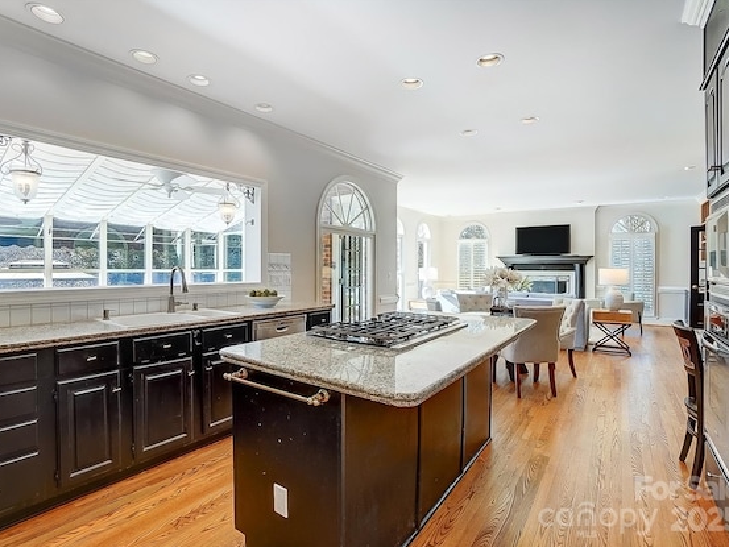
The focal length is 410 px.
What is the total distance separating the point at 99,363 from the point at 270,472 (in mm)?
1326

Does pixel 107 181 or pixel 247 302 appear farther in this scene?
pixel 247 302

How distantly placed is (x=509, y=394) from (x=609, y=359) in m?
2.51

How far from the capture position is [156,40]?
8.26 ft

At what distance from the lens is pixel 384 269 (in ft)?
19.9

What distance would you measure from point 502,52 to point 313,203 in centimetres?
254

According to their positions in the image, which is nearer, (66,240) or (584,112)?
(66,240)

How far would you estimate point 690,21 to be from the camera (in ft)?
7.87

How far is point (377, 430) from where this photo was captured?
1.69m

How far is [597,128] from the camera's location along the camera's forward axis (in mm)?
4265

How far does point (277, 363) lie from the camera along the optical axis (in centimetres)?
166

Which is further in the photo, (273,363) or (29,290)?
(29,290)

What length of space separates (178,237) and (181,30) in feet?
5.85

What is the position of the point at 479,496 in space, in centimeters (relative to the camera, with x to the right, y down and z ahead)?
(66, 130, 241)

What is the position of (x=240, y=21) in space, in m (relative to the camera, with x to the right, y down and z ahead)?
(-0.72, -1.47, 2.35)

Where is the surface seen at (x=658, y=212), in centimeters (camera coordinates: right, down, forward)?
(652, -135, 936)

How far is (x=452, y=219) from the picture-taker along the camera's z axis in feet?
37.9

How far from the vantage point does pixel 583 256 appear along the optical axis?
9743 mm

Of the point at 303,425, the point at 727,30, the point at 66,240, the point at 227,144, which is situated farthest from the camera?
the point at 227,144

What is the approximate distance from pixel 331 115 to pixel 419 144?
4.35 feet

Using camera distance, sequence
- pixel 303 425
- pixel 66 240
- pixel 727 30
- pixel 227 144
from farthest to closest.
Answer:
pixel 227 144 > pixel 66 240 > pixel 727 30 > pixel 303 425

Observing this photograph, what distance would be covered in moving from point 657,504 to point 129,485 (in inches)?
120

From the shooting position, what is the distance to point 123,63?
2782mm
